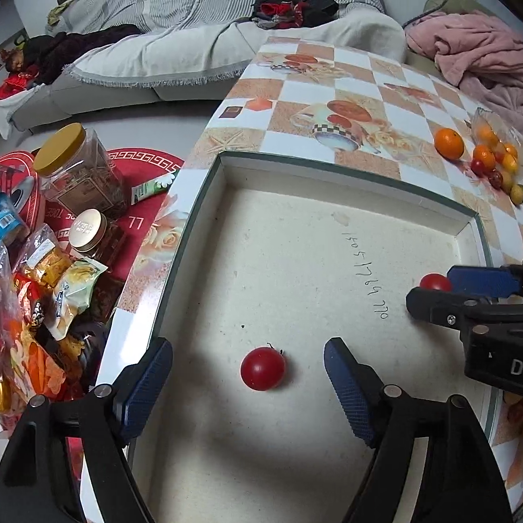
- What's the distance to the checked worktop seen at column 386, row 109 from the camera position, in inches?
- It's roughly 8.8 inches from the lens.
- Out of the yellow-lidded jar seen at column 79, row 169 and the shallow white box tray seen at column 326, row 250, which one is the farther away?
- It would be the yellow-lidded jar.
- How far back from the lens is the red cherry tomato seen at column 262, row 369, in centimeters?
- I'd say 11.2 centimeters.
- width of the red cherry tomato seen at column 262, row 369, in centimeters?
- 2.4 centimeters wide.
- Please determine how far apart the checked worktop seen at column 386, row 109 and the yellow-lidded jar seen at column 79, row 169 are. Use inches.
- roughly 17.4 inches
